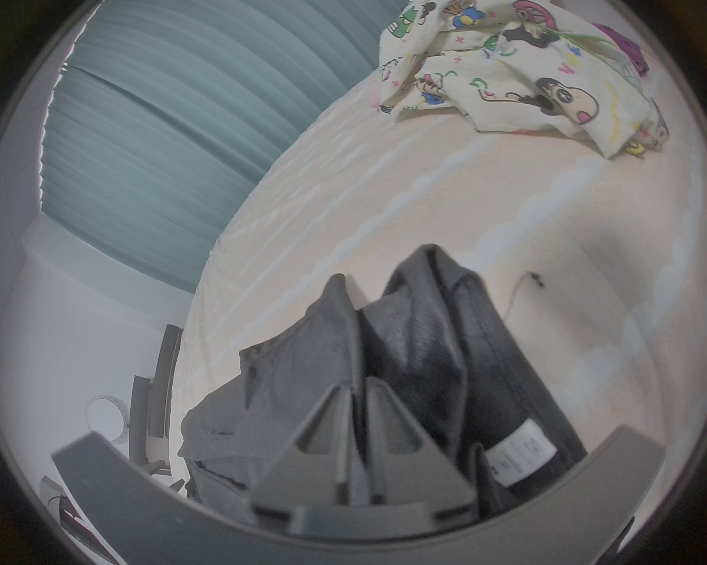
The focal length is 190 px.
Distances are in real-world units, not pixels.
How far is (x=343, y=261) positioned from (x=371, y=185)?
0.279ft

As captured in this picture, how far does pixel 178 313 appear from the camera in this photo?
1775 mm

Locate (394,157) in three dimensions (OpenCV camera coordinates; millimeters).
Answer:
(43, -128, 171)

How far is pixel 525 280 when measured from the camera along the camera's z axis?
0.07 meters

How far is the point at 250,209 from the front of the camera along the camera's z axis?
62.7cm

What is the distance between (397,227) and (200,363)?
490mm

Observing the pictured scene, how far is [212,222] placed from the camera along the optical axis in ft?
4.59

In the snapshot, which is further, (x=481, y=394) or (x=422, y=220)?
(x=422, y=220)

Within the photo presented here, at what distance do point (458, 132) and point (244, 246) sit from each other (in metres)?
0.47

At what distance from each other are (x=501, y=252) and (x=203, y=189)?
1773mm

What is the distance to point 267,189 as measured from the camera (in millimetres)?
578

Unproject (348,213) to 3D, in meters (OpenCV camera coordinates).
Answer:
(-0.004, -0.068, 0.180)

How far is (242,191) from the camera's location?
49.71 inches

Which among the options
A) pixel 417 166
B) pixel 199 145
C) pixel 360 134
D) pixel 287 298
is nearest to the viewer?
pixel 417 166

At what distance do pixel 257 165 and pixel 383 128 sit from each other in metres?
1.33

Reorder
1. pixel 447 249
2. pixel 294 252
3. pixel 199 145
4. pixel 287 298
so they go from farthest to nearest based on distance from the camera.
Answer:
pixel 199 145 → pixel 294 252 → pixel 287 298 → pixel 447 249

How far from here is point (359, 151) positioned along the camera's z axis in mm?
230

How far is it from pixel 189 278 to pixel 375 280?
8.441ft

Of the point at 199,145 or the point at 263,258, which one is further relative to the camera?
the point at 199,145

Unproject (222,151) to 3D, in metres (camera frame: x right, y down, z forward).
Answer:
(-0.894, -0.903, 0.987)

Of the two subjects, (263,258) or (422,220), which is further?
(263,258)

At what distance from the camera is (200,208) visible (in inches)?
49.41

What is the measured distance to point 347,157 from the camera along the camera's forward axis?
247mm
